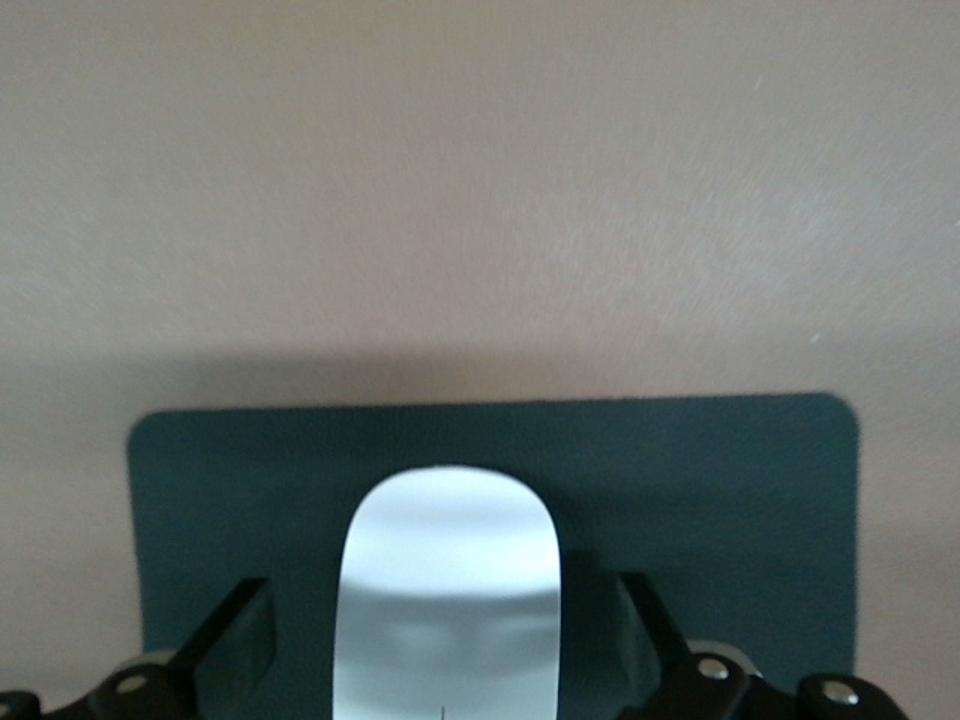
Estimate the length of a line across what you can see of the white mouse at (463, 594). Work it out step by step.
True size ≈ 5.9 cm
Opposite edges: (337, 592), (560, 596)
Apparent size = √((560 − 337)² + (596 − 592)²) = 223 px
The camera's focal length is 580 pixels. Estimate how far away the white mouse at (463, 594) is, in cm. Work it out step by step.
Depth = focal length × true size / apparent size = 580 × 5.9 / 223 = 15.3 cm
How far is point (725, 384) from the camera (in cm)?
16.0
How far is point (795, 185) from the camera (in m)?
0.154
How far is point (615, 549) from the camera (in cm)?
16.5
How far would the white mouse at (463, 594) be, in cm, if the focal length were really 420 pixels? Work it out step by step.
Depth = focal length × true size / apparent size = 420 × 5.9 / 223 = 11.1 cm
